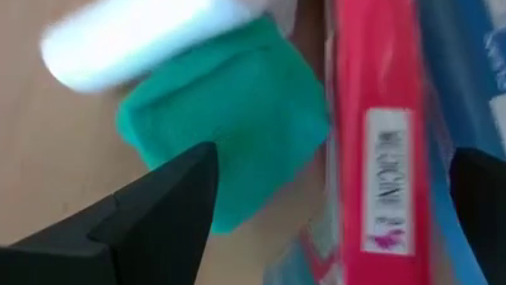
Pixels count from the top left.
- I need to know whether the green-capped tube at (225, 116) is less than 6.4 cm from the hand's fingertips.
- Yep.
- You're looking through the wrist camera. How would you move to aim straight at the red pack at (376, 85)? Answer in a sentence.
- In the wrist camera view, aligning the jaws with the red pack at (376, 85) takes a move of 0.8 cm to the right and 2.4 cm up.
- How far away from the viewer does the red pack at (376, 85) sit? Answer in a sentence.
- From the viewpoint of this photo, the red pack at (376, 85) is 9.4 cm away.
